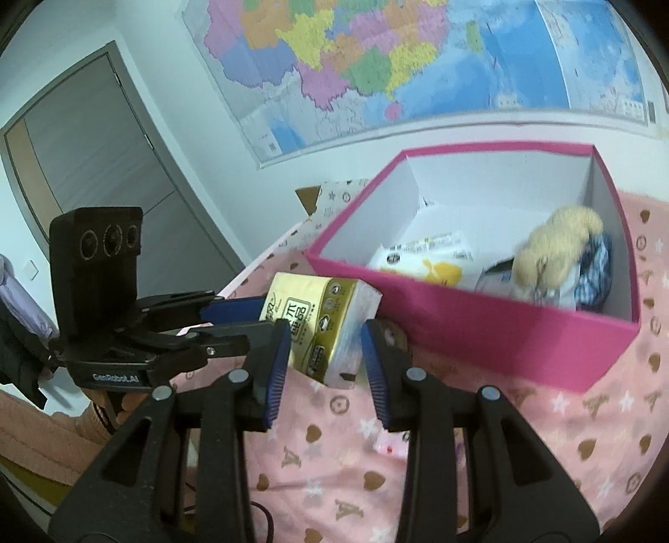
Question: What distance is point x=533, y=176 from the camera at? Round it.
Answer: Close to 23 cm.

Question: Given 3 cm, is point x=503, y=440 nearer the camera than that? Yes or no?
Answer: no

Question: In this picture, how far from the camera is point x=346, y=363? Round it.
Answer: Roughly 12 cm.

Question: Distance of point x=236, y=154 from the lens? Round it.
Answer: Close to 79 cm.

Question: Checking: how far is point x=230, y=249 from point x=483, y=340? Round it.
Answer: 151 cm or so.

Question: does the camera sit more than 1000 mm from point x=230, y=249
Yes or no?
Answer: yes

